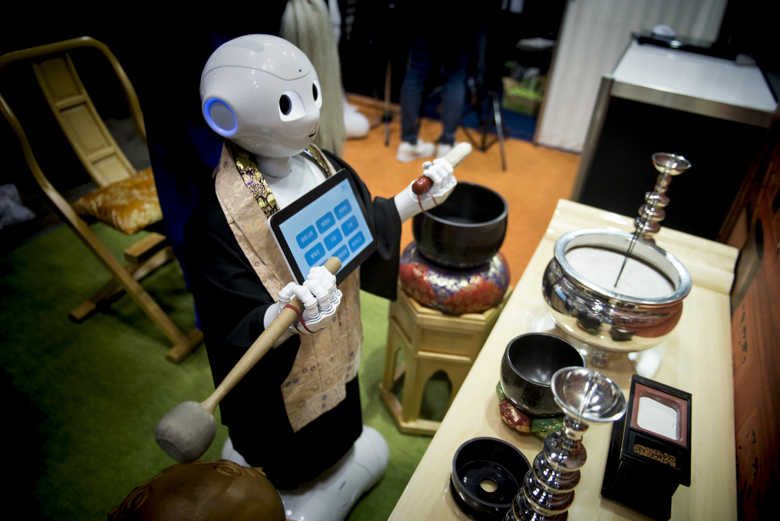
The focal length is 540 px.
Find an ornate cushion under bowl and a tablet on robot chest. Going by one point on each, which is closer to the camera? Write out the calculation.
Ornate cushion under bowl: pixel (453, 283), depth: about 152.2 cm
Tablet on robot chest: pixel (324, 228), depth: about 117.7 cm
Depths: 117.7 < 152.2
Closer to the camera: tablet on robot chest
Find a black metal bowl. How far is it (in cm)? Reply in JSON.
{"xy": [462, 227], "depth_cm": 140.5}
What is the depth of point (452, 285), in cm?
152.1
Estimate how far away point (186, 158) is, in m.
1.57
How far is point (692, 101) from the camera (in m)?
1.82
